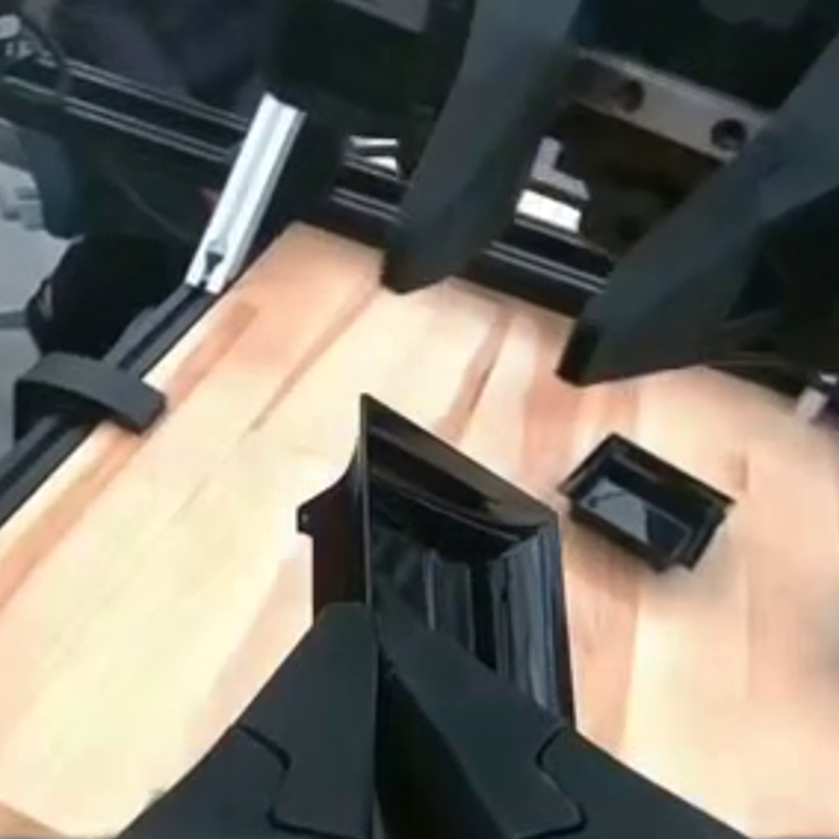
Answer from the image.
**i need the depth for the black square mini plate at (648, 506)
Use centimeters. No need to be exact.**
42 cm

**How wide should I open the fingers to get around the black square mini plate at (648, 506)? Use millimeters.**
63 mm

